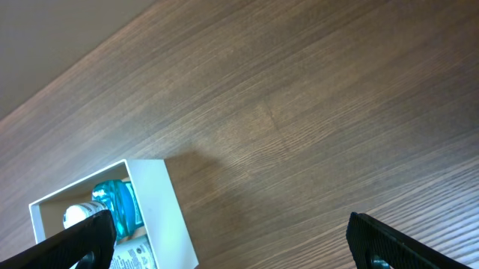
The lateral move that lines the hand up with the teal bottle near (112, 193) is 0.16 m left.
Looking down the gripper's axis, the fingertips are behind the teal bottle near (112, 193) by 0.17 m.
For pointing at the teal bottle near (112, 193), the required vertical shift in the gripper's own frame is down.
